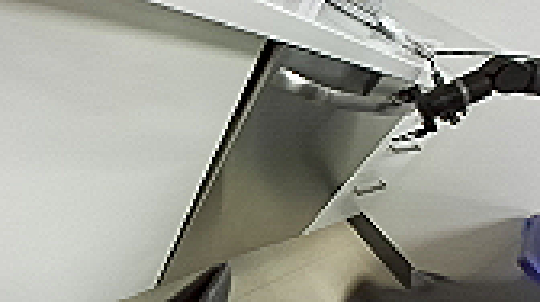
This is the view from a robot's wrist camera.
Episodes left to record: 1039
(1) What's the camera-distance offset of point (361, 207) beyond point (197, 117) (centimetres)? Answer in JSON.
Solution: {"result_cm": 100.8}
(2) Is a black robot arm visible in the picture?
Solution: Yes, on the right side.
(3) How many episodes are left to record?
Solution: There are 1039 episodes left to record.
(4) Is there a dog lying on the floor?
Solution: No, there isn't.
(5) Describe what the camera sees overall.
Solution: The tilted view shows a stainless steel dishwasher built in under a white countertop, with white panels and drawers beside it. A black robot arm reaches in from the right near the dishwasher's top edge. The floor is light beige, with dark shapes along the bottom of the picture and a bit of blue at the right edge.
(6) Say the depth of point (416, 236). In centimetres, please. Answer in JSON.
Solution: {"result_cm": 136.2}
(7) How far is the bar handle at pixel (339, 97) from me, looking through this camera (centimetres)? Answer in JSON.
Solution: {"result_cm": 54.7}
